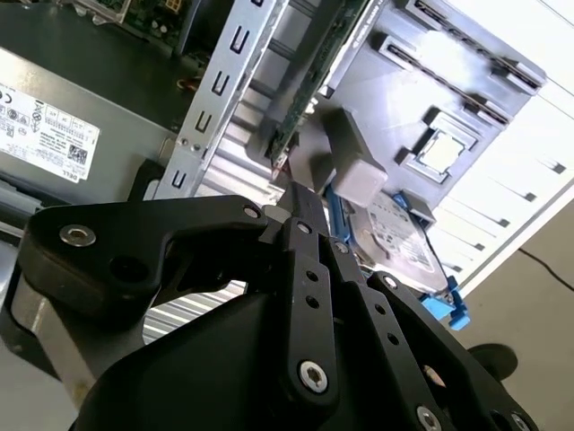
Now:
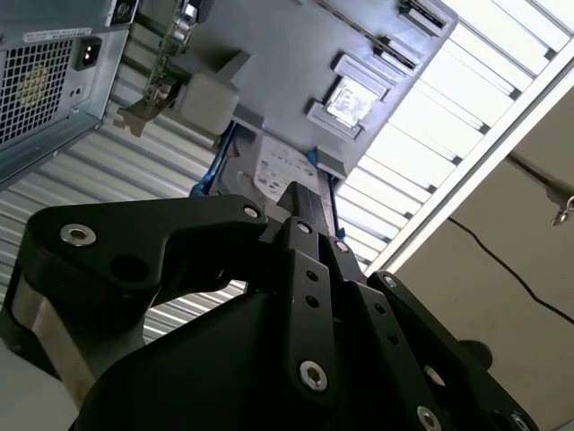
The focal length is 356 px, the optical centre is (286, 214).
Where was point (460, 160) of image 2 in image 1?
[534, 197]
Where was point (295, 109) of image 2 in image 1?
[386, 158]
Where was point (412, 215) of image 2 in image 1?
[483, 247]
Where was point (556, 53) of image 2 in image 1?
out of view
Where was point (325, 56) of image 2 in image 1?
[418, 112]
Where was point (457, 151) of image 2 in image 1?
[532, 189]
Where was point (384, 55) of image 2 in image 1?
[480, 113]
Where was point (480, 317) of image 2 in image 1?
[506, 320]
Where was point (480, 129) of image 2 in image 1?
[555, 169]
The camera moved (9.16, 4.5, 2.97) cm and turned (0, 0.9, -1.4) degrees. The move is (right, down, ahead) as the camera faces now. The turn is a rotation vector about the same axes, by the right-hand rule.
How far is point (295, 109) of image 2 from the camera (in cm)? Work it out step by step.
In image 1: (386, 158)
Lens distortion: small
Corrected for the turn = (386, 158) rotated by (0, -0.9, 1.4) degrees = (381, 161)
Shift in x = 381 - 295 = 86 px
Pixels from centre = 381 - 286 = 95 px
Depth = (focal length * move right - pixels from centre * move ahead) / shift = (356 * 9.16 - 95 * 2.97) / 86 = (3260.96 - 282.15) / 86 = 2978.81 / 86 = 34.6 cm
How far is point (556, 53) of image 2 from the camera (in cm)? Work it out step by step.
In image 1: out of view, so can't triangulate
Estimated depth ≈ 31.9 cm
